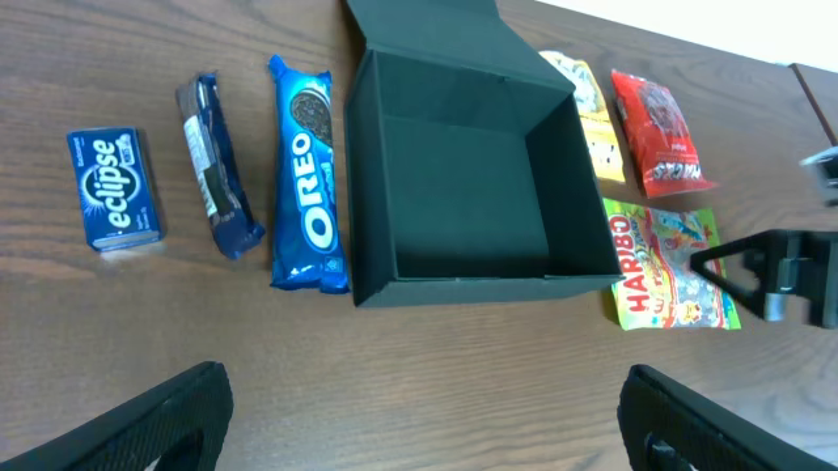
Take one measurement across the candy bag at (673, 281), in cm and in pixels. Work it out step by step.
Actual span ≈ 12.9 cm
Edges: (666, 211), (678, 325)
Span in pixels = √((678 − 666)² + (325 − 211)²) = 115 px
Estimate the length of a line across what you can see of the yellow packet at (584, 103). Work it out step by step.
Actual span ≈ 17.0 cm
Edges: (561, 53), (621, 182)
Span in pixels = √((621 − 561)² + (182 − 53)²) = 142 px
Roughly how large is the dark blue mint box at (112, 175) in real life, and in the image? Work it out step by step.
Actual span ≈ 8.0 cm
Edges: (103, 128), (127, 246)
Span in pixels = √((127 − 103)² + (246 − 128)²) = 120 px
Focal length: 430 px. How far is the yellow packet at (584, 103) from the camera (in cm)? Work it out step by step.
Depth = focal length × actual span / span in pixels = 430 × 17.0 / 142 = 51.5 cm
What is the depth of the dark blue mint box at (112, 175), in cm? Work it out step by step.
Depth = focal length × actual span / span in pixels = 430 × 8.0 / 120 = 28.7 cm
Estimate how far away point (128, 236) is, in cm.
26.5
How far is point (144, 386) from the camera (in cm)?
25.7
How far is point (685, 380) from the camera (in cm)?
43.3
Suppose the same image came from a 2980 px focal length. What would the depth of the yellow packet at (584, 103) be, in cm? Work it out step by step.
Depth = focal length × actual span / span in pixels = 2980 × 17.0 / 142 = 356.8 cm
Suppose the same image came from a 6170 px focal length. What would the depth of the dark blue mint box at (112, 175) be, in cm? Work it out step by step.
Depth = focal length × actual span / span in pixels = 6170 × 8.0 / 120 = 411.3 cm
